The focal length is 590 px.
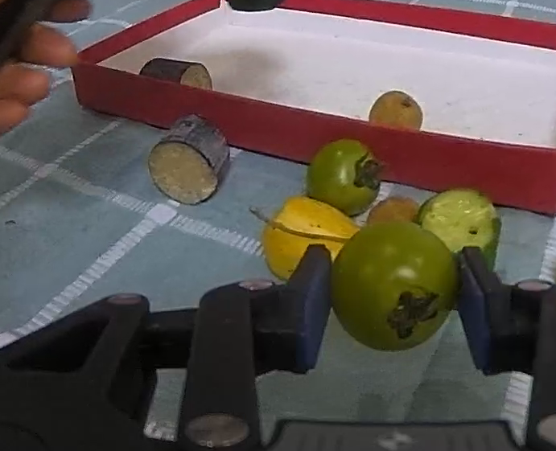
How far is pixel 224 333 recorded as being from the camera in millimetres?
86

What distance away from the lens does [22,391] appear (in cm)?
6.8

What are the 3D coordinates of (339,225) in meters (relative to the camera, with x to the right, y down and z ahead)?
(0.025, 0.000, 0.242)

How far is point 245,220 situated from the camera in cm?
28.6

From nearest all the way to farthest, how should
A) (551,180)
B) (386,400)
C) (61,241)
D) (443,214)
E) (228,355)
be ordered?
(228,355) < (386,400) < (443,214) < (551,180) < (61,241)

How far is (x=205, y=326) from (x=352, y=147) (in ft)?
0.633

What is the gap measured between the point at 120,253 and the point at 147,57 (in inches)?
8.56

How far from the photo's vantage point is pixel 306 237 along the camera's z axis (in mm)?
234

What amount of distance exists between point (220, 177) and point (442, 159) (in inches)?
4.29

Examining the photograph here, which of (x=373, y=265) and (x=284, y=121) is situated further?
(x=284, y=121)

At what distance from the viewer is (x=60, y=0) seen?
0.216 m

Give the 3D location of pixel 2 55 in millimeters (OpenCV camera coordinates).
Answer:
(-105, -57, 200)

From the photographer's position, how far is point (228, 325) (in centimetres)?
8.9

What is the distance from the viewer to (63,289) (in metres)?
0.251

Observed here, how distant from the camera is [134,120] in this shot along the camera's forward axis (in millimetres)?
371

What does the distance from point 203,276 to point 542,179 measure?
0.156m

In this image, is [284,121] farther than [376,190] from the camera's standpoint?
Yes

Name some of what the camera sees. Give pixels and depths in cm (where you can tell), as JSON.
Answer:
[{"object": "green tomato", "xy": [397, 294], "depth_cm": 13.1}, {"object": "round brown fruit", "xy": [397, 109]}, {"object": "dark cut cylinder", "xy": [187, 157], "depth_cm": 28.4}, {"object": "small brown fruit", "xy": [392, 207]}, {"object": "yellow starfruit", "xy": [302, 235]}]
